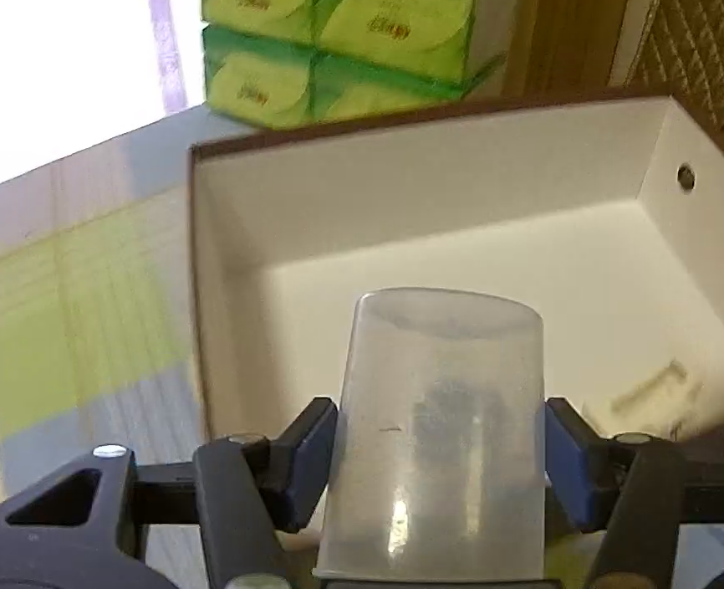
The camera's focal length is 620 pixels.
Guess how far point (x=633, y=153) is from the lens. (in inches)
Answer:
17.0
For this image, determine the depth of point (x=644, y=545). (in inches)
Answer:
2.6
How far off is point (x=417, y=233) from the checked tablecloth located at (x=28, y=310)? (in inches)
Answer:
11.8
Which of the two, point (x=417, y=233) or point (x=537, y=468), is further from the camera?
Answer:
point (x=417, y=233)
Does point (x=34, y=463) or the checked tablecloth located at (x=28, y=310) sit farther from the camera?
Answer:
checked tablecloth located at (x=28, y=310)
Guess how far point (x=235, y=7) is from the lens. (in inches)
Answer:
19.1
